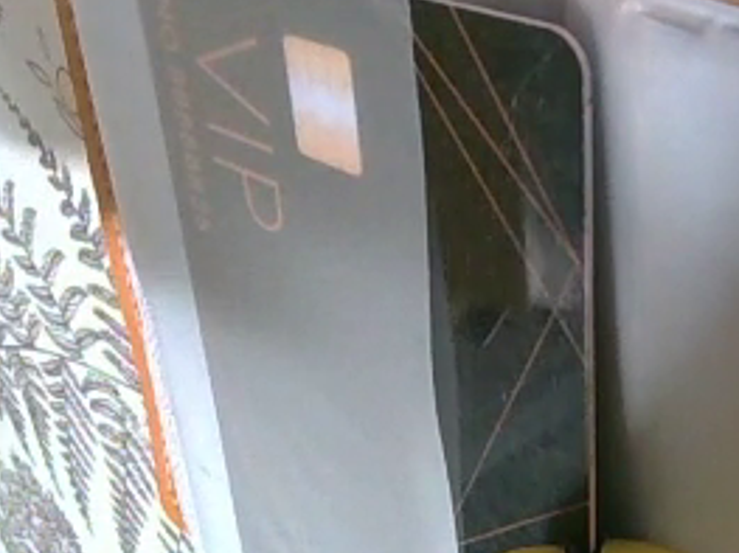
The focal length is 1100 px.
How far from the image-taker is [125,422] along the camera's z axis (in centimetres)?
20.1

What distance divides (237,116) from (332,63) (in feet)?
0.06

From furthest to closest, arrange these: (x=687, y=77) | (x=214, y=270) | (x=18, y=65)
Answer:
(x=18, y=65) → (x=214, y=270) → (x=687, y=77)

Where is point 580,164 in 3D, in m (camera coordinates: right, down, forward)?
(0.015, -0.008, 0.076)

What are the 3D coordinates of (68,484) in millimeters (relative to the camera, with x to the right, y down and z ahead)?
(-60, 42, 244)

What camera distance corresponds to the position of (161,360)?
14.1 cm

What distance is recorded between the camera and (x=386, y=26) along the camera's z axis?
8.3 cm

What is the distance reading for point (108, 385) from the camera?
201mm

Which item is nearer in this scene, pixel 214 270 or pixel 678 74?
pixel 678 74

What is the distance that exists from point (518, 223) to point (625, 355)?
1.3cm

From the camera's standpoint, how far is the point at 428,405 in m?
0.10

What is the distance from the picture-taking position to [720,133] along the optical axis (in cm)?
6.7

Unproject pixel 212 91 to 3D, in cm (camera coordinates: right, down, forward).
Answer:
(-1.4, -1.7, 10.5)

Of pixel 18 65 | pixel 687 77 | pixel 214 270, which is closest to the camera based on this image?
pixel 687 77

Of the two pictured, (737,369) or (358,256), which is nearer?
(737,369)

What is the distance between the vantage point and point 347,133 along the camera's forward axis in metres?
0.09

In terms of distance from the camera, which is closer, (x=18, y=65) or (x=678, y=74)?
(x=678, y=74)

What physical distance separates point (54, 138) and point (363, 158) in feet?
0.33

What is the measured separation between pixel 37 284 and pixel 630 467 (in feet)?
0.49

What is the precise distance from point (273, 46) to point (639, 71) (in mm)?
36

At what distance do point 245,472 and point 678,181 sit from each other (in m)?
0.08

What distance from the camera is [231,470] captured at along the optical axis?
137 millimetres

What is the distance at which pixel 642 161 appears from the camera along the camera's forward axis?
0.240ft
